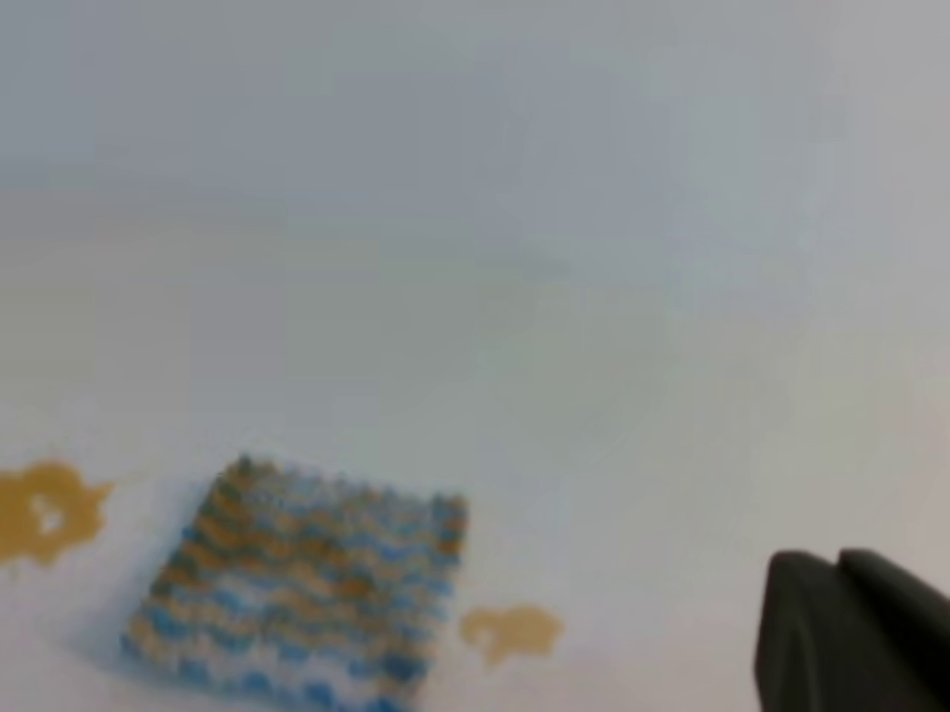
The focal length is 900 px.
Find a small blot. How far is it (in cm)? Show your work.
Location: (508, 631)
Endpoints: (462, 638), (560, 634)
Apparent span = sqrt((560 - 462)^2 + (638 - 634)^2) = 98 px
Physical span ≈ 3.8 cm
Distance from the camera = focal length * physical span / apparent span = 900 * 3.8 / 98 = 34.9 cm
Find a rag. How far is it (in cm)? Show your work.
Location: (305, 586)
Endpoints: (170, 557), (443, 616)
Apparent span = sqrt((443 - 170)^2 + (616 - 557)^2) = 279 px
Physical span ≈ 10.4 cm
Distance from the camera = focal length * physical span / apparent span = 900 * 10.4 / 279 = 33.5 cm
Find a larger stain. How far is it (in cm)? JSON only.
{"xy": [45, 509], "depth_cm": 35.5}
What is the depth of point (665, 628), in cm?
35.7
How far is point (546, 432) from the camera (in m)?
0.45
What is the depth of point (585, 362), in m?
0.50
